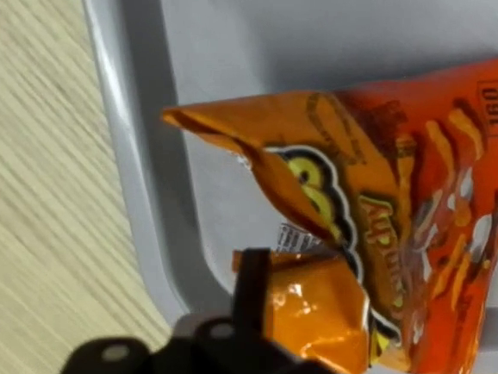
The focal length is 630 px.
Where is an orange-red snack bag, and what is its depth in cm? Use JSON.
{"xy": [382, 158], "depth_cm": 16.2}
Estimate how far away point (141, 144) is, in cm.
20.8
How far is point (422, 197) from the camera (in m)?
0.165
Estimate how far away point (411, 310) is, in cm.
17.7
